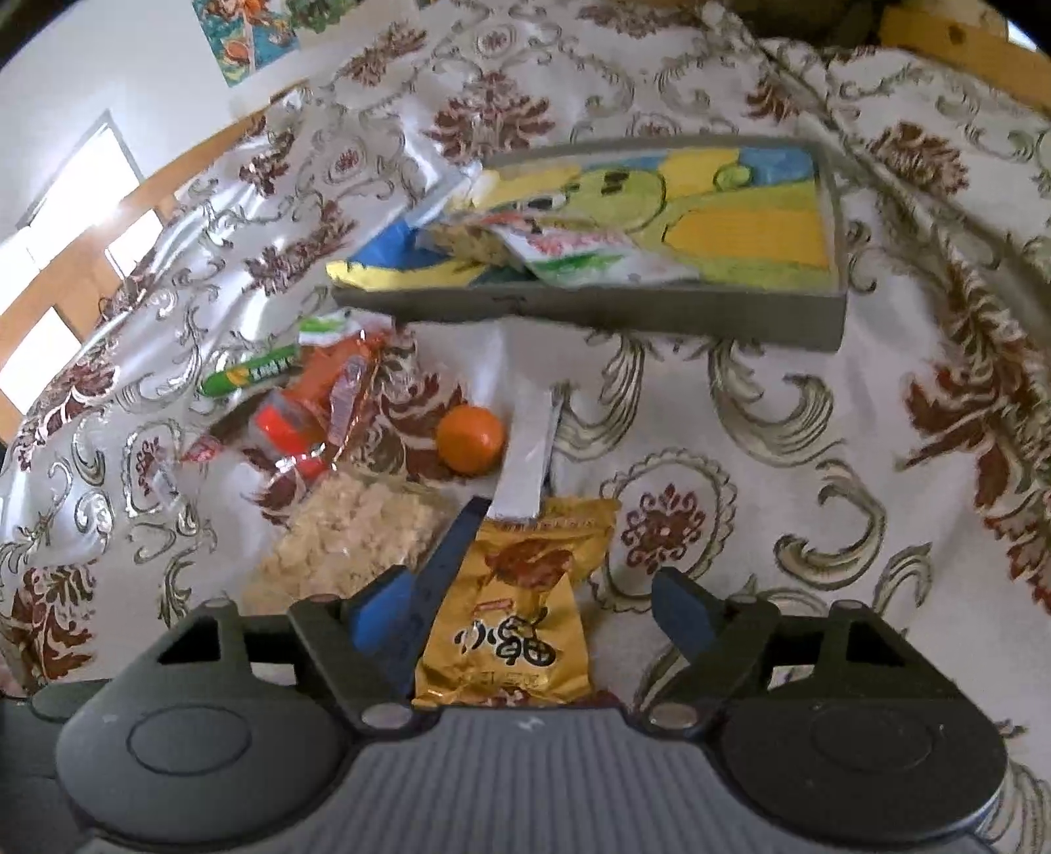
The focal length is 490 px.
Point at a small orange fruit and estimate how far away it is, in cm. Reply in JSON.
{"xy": [468, 437], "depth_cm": 23.2}
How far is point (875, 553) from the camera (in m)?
0.135
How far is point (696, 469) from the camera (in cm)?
20.2
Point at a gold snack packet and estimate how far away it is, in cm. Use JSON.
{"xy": [505, 642], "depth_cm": 15.5}
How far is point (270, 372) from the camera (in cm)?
32.0
